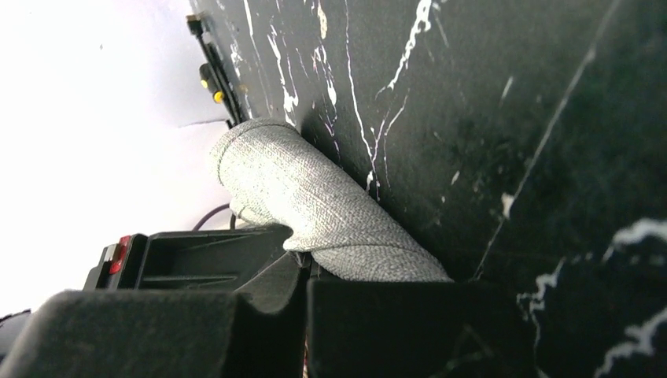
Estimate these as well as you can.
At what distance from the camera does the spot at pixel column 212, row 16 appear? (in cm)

About 28.7 centimetres from the camera.

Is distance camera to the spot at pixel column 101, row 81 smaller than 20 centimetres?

No

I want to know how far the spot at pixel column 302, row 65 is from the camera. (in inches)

Roughly 4.9 inches from the viewpoint.

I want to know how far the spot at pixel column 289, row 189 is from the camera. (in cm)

Depth: 11.9 centimetres.

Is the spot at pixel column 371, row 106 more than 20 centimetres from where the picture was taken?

No

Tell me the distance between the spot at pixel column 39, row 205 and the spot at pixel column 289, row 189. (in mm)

616 millimetres

